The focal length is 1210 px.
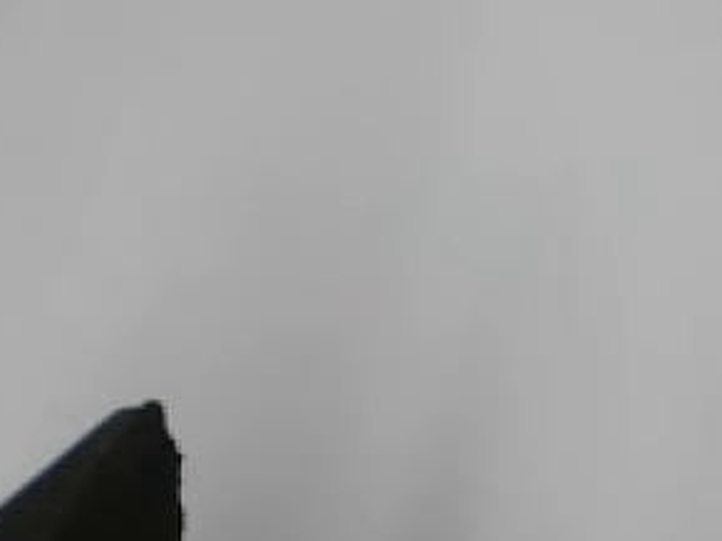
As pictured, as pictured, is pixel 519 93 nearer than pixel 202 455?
No

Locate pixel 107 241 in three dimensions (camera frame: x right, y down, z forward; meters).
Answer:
(-0.078, -0.009, 0.394)

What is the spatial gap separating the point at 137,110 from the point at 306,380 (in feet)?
0.39

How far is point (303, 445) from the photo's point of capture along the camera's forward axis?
35.6cm

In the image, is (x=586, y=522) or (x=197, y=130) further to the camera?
(x=197, y=130)

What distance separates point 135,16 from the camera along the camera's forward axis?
44.7cm

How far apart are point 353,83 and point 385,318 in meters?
0.10

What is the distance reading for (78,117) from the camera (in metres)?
0.42

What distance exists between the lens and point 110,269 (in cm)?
38.9

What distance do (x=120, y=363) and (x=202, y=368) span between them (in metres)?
0.02

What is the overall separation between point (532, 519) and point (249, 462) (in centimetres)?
8.2

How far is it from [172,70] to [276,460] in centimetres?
15.3

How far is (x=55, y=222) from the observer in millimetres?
398

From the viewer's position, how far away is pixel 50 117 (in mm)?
421

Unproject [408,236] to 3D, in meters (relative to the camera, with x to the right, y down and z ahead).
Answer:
(0.015, -0.011, 0.395)

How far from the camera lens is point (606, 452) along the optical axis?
0.35 metres

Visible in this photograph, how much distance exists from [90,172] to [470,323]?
0.440 ft

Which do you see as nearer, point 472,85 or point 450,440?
point 450,440

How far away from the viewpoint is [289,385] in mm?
366

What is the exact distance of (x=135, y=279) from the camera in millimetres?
387

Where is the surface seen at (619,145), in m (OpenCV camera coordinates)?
(0.090, -0.044, 0.416)
